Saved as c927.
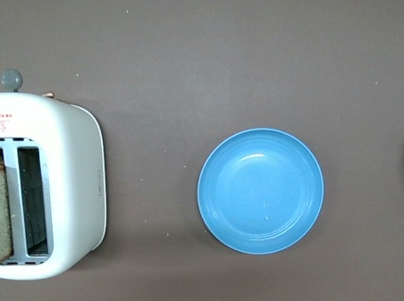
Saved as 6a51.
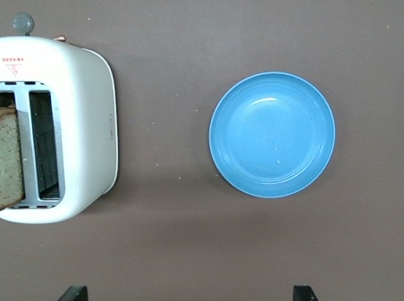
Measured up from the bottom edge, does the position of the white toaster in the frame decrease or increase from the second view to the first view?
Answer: decrease
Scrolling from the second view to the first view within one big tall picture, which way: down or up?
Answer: up
